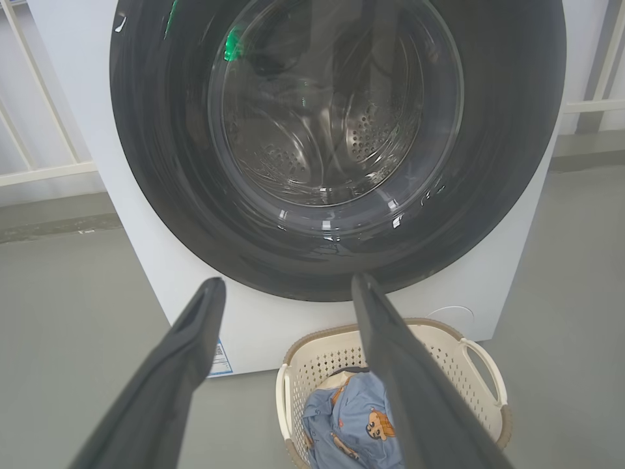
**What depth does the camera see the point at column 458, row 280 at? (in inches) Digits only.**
21.0

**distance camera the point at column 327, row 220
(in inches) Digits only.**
18.7

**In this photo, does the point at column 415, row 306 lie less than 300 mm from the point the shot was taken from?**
No.

